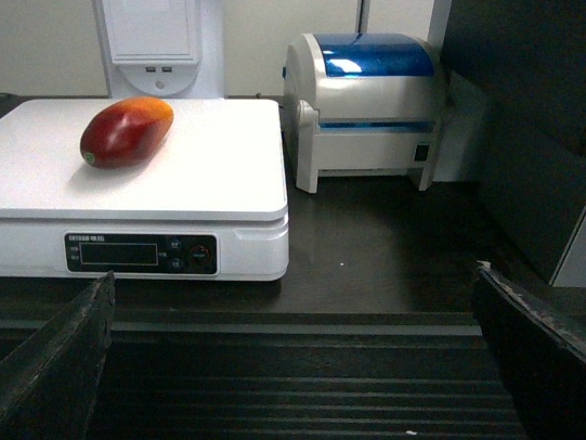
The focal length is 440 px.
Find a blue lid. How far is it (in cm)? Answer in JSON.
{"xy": [349, 60], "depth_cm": 50.5}
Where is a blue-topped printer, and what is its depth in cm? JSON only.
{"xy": [365, 93], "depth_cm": 49.5}
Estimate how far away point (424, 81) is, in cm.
49.4
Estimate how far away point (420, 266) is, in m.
0.437
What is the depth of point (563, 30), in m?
0.301
